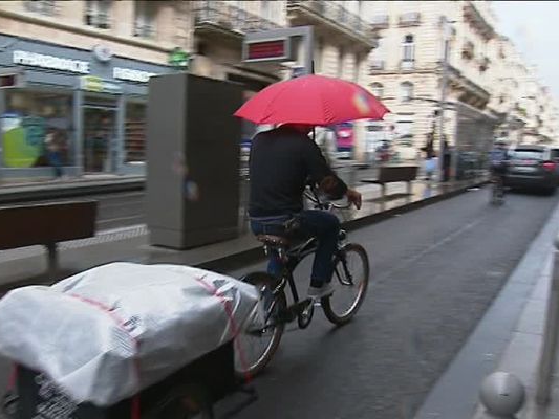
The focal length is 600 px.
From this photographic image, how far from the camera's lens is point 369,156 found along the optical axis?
37025 mm

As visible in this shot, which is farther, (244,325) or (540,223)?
(540,223)

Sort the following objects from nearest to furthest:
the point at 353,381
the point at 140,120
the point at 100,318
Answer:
the point at 100,318, the point at 353,381, the point at 140,120

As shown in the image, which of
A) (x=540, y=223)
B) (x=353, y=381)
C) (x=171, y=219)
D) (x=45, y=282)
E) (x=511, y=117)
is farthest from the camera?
(x=511, y=117)

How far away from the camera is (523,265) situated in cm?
828

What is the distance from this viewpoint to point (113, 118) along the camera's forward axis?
2096 centimetres

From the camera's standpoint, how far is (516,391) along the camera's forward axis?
3122 mm

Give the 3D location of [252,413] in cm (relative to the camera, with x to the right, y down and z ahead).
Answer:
(-17, 125, 367)

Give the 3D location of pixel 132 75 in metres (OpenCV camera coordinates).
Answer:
(-5.24, -4.77, 21.30)

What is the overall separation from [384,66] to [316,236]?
50.0 metres

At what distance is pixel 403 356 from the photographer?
15.5 ft

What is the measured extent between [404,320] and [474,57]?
60880mm

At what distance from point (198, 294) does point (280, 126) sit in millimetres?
2035

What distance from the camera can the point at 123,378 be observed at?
2226mm

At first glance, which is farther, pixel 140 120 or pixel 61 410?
pixel 140 120

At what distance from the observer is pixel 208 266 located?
698 centimetres

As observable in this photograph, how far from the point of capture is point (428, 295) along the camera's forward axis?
21.4 ft

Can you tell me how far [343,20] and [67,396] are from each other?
3486 cm

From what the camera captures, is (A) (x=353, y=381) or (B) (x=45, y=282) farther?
(B) (x=45, y=282)

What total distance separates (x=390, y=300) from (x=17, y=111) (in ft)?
49.2

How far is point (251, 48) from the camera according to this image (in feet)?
31.5

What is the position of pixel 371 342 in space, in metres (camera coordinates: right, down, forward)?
(0.77, 1.10, 5.00)

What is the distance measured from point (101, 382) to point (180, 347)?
1.32 ft
